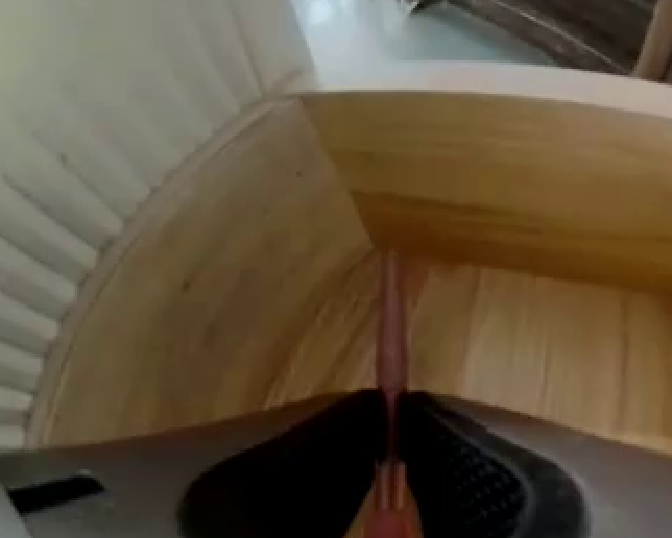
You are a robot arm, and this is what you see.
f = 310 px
How much distance separates the camera from the spot at pixel (414, 17)? [inches]

I'd estimate 55.2 inches.

How much distance separates the camera from the spot at pixel (399, 28)? [inches]

I'd estimate 54.9 inches.

How much distance separates the camera from the spot at pixel (581, 28)? [inches]

I'd estimate 30.4 inches.

How much distance separates the camera from the spot at pixel (547, 42)? [inches]

I'd estimate 34.7 inches.

How much distance separates the camera from the spot at pixel (547, 61)? [inches]

I'd estimate 36.3 inches.

How much distance separates the camera from the spot at pixel (422, 5)? [inches]

I'd estimate 54.6 inches.

Depth estimate for the spot at pixel (512, 32), please. [inches]

Approximately 40.8 inches.

